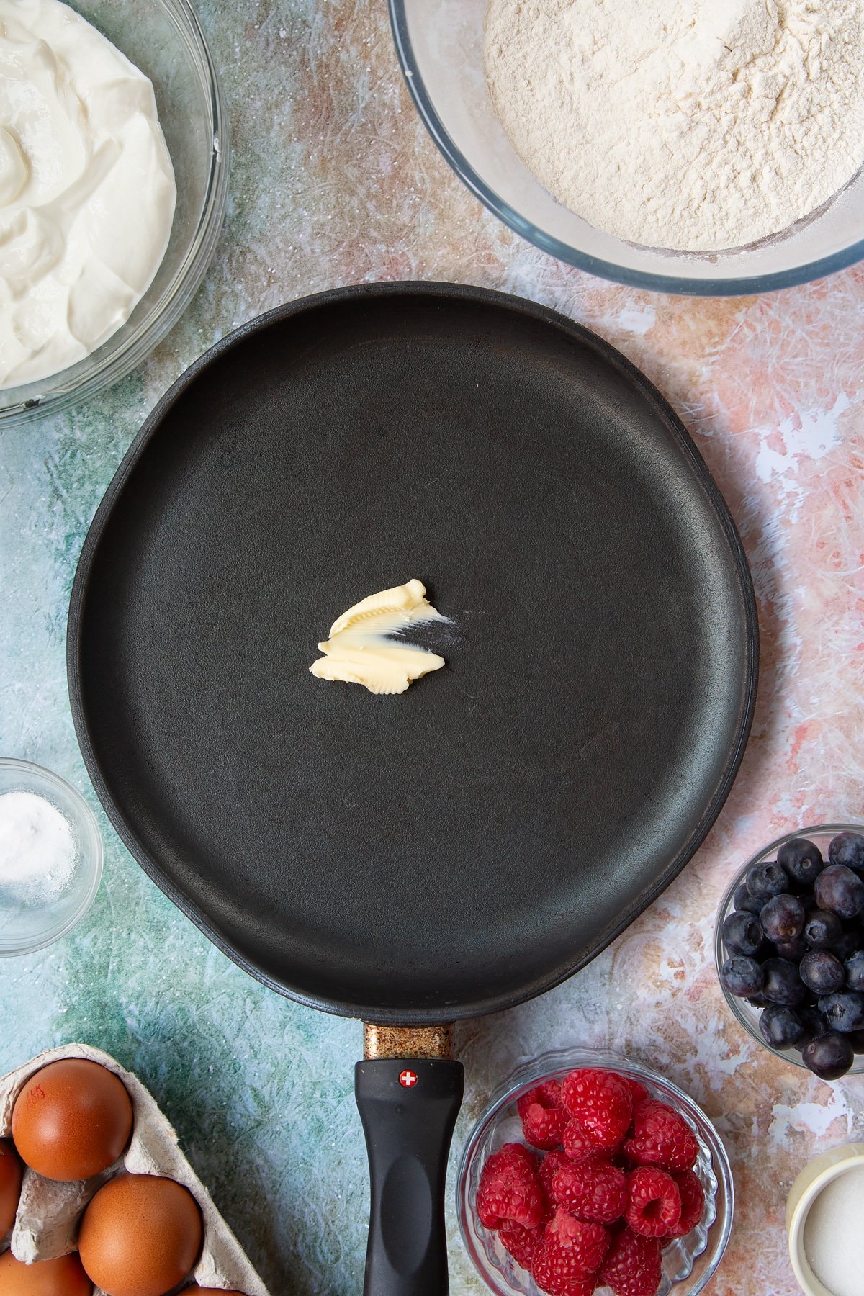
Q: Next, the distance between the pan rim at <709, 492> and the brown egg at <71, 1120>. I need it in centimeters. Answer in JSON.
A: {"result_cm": 31.8}
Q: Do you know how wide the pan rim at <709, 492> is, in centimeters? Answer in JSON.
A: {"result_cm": 26.5}
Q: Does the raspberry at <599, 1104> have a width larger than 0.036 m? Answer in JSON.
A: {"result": false}
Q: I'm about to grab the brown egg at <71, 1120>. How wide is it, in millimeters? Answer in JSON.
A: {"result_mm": 44}
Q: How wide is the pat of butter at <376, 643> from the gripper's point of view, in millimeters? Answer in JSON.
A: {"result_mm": 36}
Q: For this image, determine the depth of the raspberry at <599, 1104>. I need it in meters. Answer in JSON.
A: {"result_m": 0.425}
